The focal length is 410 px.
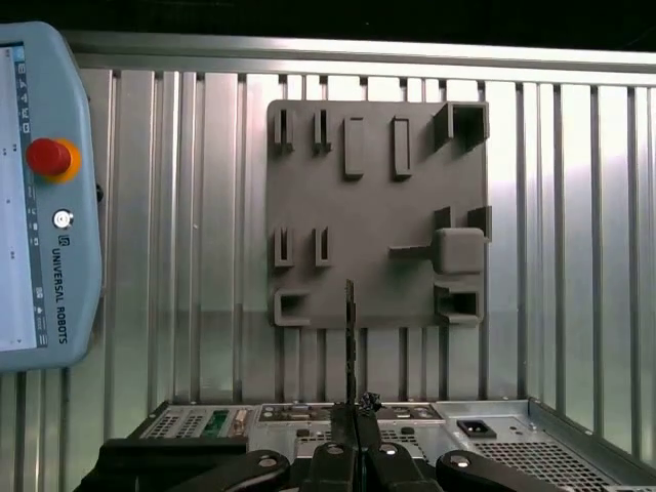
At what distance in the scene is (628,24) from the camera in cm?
124.6

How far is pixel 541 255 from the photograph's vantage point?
40.0 centimetres

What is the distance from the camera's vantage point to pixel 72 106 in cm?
33.6

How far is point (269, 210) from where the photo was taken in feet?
1.251

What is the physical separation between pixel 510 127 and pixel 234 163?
0.275 metres

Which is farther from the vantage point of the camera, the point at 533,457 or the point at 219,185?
the point at 219,185

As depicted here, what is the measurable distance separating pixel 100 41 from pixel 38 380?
32.4 cm

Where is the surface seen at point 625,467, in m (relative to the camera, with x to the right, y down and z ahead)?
(0.200, 0.145, 0.269)

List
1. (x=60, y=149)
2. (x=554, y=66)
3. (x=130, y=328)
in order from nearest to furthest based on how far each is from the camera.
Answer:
(x=60, y=149) → (x=130, y=328) → (x=554, y=66)

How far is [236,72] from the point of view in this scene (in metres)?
0.390

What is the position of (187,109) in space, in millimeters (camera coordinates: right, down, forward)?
(-133, -136, 385)

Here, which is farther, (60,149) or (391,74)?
(391,74)

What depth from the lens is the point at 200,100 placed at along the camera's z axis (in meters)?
0.389

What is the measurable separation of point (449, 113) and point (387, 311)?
18.7 centimetres

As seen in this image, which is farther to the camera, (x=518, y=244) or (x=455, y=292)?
(x=518, y=244)

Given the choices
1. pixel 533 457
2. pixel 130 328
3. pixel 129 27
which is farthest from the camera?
pixel 129 27

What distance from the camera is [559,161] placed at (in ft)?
1.327

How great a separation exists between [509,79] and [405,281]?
0.229 m

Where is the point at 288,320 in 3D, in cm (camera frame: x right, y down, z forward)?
(-3.2, 5.8, 34.4)

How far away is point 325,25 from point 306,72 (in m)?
0.922

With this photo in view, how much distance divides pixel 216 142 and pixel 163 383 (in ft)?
0.762

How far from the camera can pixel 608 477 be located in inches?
10.76

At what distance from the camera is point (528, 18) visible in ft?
3.987
